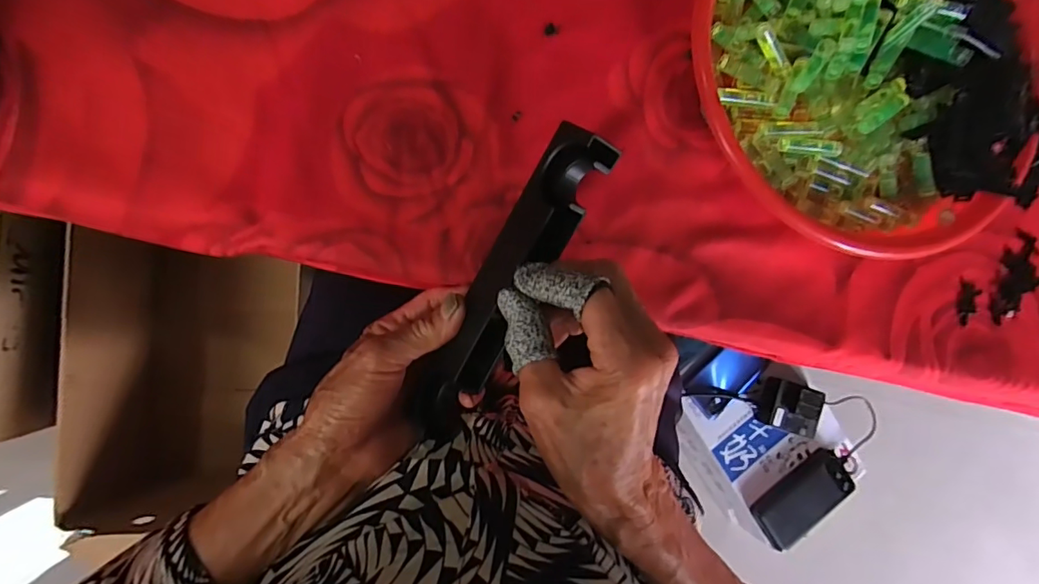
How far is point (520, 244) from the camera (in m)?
0.28
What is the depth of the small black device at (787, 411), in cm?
74.3
